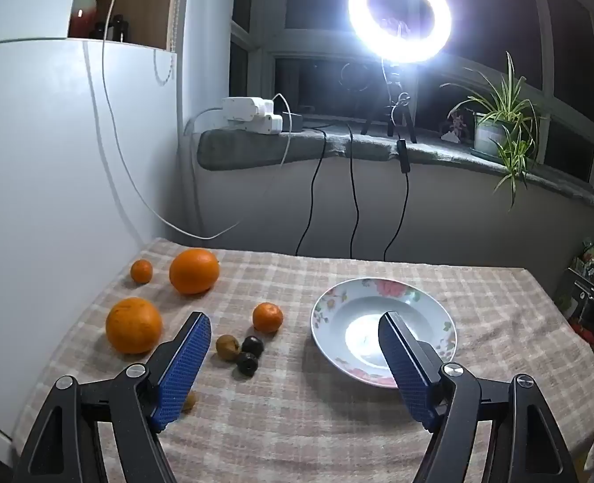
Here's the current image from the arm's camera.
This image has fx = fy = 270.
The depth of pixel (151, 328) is 26.4cm.
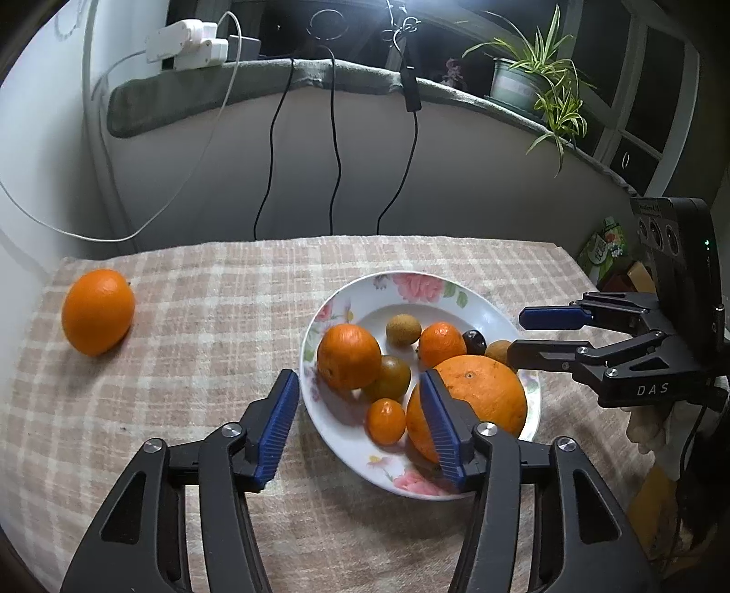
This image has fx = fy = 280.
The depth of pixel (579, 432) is 17.8cm.
